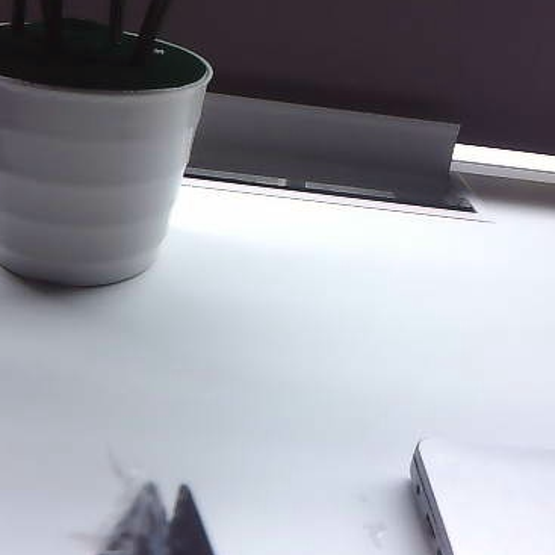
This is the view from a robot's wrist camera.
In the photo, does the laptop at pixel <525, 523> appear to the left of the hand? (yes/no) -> No
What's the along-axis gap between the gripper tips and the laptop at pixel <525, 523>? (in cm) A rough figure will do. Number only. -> 13
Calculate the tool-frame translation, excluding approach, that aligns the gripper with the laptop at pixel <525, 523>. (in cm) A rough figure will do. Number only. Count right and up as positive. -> (13, -16)
